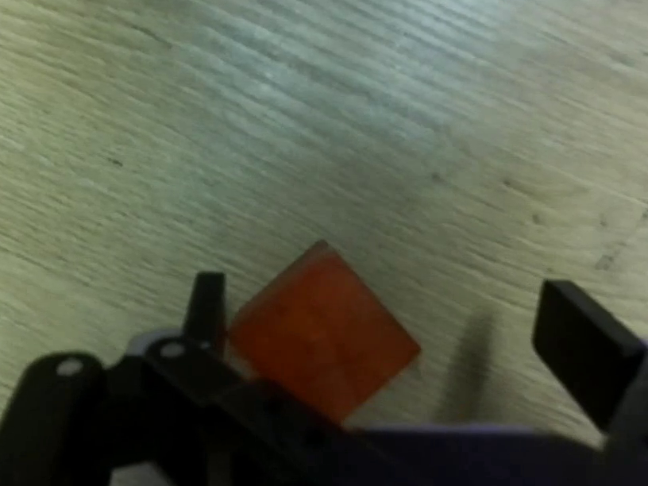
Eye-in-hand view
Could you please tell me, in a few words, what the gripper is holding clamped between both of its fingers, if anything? Nothing
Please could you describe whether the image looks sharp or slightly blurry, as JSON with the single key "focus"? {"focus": "slightly blurry"}
Find the depth of the orange block at pixel (326, 336). Give it in cm. The range from the camera to the orange block at pixel (326, 336) is 15.7 cm.
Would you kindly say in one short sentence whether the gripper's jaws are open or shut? The gripper's jaws are open.
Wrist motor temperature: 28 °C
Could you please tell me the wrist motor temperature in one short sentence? The wrist motor temperature is 28 °C.
Please give distance of the spot at pixel (365, 6) from the spot at pixel (157, 258). Give it in cm. distance from the spot at pixel (365, 6) to the spot at pixel (157, 258) is roughly 10.7 cm
Find the distance between the spot at pixel (325, 37) and the camera. Give it in cm. Relative to the camera, the spot at pixel (325, 37) sits at a depth of 19.2 cm.
